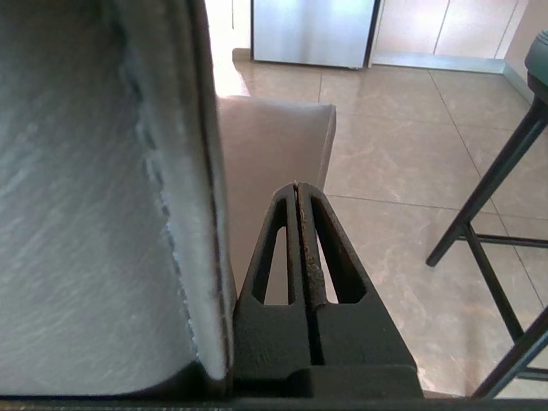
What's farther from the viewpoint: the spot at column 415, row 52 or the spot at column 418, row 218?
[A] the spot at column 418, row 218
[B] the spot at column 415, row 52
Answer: [B] the spot at column 415, row 52
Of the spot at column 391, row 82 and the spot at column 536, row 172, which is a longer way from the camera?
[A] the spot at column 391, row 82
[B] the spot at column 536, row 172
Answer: [A] the spot at column 391, row 82
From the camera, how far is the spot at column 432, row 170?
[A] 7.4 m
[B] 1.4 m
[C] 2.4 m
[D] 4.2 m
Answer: [B] 1.4 m
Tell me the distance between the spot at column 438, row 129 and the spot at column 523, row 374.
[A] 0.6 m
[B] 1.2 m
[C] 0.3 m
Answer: [B] 1.2 m
